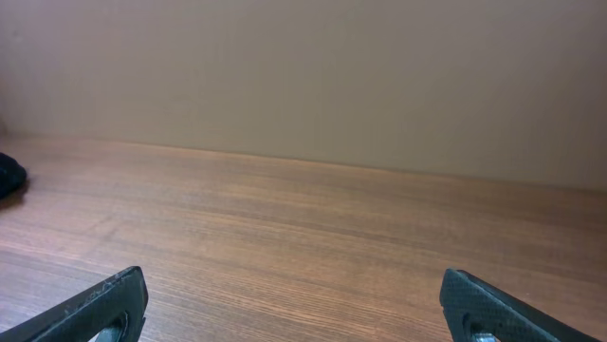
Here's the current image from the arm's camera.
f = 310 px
The real-world distance between the point at (56, 199) and the point at (456, 183) is approximately seventy centimetres.
From where the picture was taken, the point at (56, 199) is about fifty-one centimetres away.
Relative to the camera, the point at (456, 183) sits at a depth of fifty-six centimetres.
